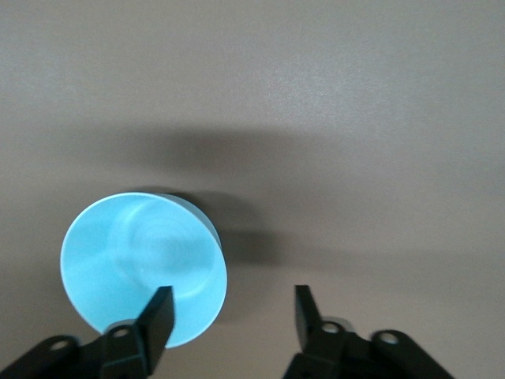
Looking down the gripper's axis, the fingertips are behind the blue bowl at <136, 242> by 9.5 cm.
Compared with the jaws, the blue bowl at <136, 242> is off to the left.
